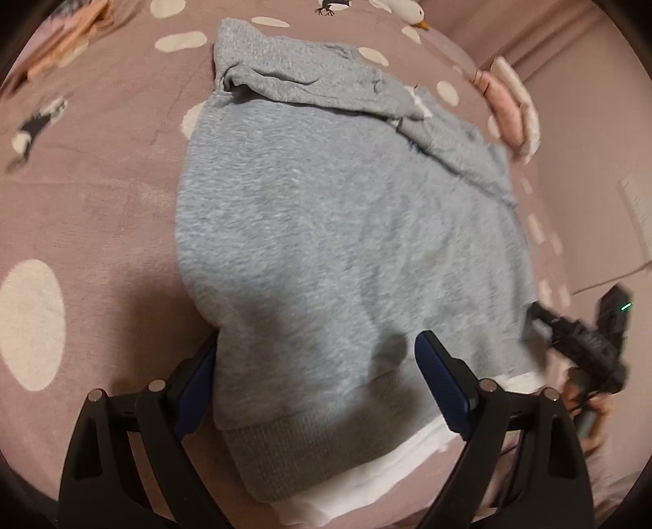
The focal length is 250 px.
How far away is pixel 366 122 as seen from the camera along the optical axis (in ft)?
0.695

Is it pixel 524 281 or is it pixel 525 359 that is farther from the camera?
pixel 524 281

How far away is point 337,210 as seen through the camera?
0.500 feet

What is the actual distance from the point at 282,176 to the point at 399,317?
109mm

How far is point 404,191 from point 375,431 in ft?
0.567

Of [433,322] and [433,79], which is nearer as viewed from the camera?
[433,322]

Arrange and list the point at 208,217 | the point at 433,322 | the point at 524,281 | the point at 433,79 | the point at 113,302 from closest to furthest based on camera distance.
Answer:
1. the point at 113,302
2. the point at 208,217
3. the point at 433,322
4. the point at 524,281
5. the point at 433,79

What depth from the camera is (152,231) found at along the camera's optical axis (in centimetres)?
10.2

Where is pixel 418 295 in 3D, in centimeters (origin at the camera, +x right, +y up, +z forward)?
(5.8, -1.9, 15.2)

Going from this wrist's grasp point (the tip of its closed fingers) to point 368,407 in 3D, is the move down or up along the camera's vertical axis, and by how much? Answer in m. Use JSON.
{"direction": "down", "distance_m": 0.032}

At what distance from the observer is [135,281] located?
0.091 metres

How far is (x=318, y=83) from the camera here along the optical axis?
0.206 meters

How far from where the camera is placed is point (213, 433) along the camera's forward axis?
83 mm

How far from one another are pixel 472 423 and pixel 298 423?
0.066 metres

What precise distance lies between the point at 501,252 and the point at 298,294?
0.849 ft

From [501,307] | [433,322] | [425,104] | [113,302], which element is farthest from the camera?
[425,104]

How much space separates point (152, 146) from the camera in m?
0.116

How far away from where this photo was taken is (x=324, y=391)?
0.322 ft

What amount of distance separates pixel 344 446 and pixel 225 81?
0.238 m

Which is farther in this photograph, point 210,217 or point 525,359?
point 525,359

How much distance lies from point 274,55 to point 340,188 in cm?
15.8

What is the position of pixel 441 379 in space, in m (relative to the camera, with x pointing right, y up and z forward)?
(0.043, -0.043, 0.081)

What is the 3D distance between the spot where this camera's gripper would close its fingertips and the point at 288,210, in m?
0.069

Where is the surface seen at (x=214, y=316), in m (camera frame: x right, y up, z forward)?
(-0.050, -0.022, 0.101)

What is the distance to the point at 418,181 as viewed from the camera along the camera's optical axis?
0.692 ft

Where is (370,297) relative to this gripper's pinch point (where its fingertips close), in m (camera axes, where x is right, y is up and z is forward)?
(0.024, 0.017, 0.007)

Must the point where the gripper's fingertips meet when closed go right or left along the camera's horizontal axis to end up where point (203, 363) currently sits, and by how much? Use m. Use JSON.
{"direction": "left", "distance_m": 0.047}
